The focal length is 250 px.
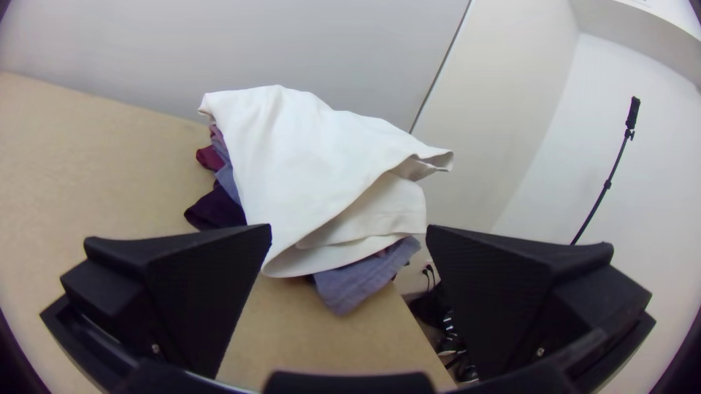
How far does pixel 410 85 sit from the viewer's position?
0.70 metres

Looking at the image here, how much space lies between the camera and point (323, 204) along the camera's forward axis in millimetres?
202

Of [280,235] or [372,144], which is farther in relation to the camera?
[372,144]

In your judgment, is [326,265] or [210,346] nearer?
[210,346]

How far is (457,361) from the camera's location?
29.98 inches

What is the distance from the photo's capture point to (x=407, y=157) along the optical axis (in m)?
0.23

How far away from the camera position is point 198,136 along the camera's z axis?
1.361 ft

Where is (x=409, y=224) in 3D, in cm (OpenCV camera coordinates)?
(5.7, 5.7, 23.9)

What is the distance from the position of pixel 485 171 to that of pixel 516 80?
43.6 cm

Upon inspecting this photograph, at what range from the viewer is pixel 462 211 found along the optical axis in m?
1.11

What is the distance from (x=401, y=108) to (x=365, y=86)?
14.1 cm

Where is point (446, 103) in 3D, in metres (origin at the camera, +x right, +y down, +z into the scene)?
(0.317, -0.210, 0.775)

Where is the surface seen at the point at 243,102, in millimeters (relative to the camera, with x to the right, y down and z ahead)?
(-133, -80, 283)

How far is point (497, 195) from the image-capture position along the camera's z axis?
1.19 m

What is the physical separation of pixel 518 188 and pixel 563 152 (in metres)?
0.36

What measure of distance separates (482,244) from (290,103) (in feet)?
0.96

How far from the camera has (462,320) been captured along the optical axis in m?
0.07

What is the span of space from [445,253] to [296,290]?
18.7 centimetres

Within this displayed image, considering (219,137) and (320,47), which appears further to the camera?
(320,47)

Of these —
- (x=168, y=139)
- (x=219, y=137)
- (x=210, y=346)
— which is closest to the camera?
(x=210, y=346)

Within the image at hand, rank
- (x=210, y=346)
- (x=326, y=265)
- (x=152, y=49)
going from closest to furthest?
(x=210, y=346) → (x=326, y=265) → (x=152, y=49)

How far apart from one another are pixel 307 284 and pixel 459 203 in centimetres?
99.7

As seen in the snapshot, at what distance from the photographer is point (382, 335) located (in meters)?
0.21
